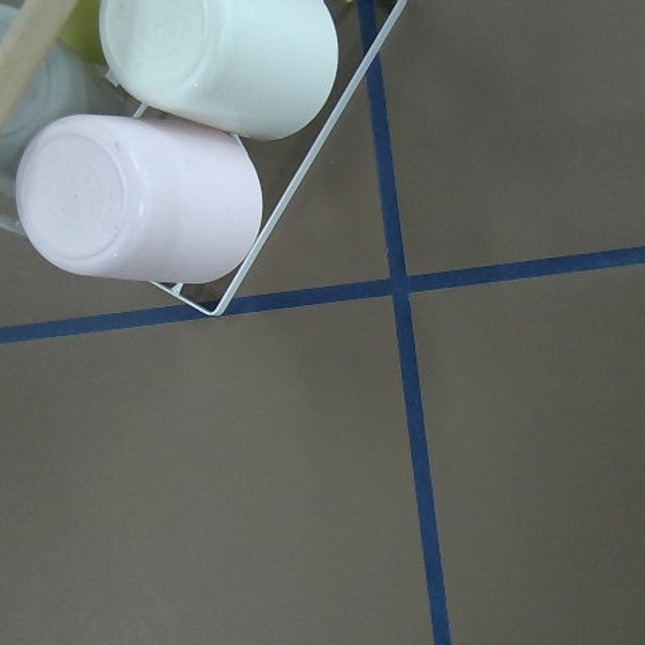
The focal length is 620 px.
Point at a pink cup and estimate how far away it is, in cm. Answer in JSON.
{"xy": [126, 198], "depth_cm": 22.0}
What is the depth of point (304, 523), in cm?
37.6
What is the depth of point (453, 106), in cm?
37.6
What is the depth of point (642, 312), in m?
0.364
